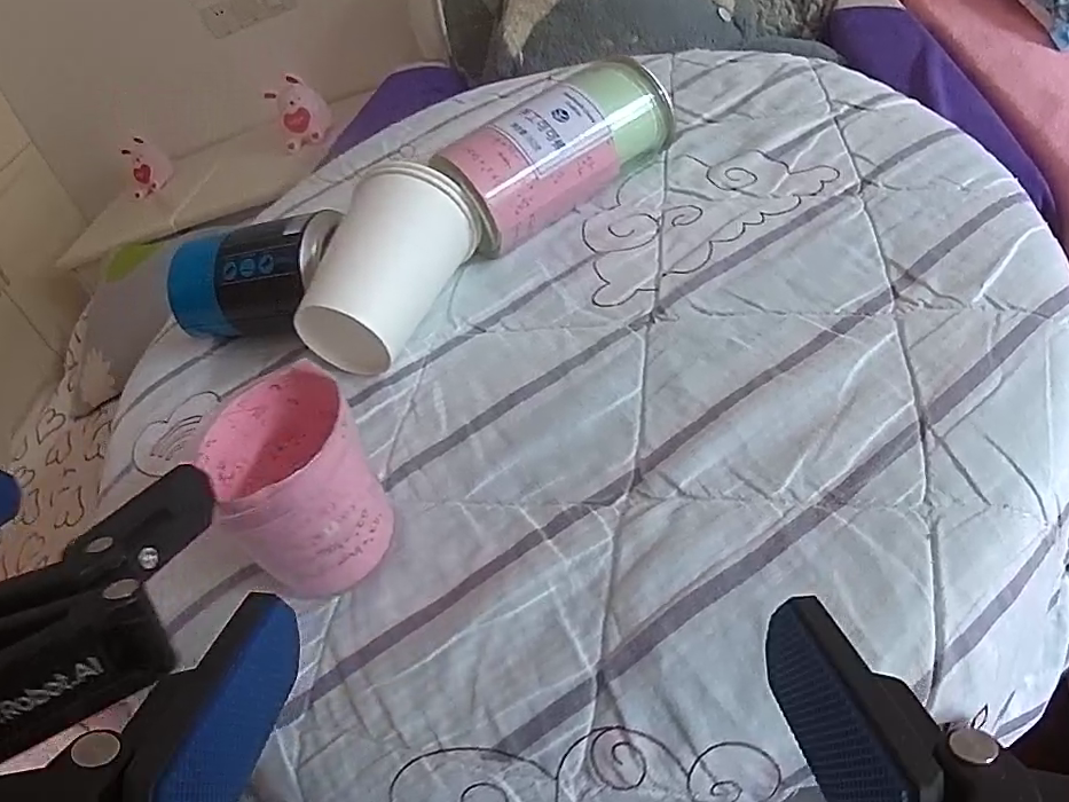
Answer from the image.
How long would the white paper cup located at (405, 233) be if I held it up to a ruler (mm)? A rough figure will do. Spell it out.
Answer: one hundred eleven millimetres
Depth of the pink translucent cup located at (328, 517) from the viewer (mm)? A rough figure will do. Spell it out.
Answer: two hundred thirty-six millimetres
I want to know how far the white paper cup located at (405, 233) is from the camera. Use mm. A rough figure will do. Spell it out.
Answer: three hundred thirty-three millimetres
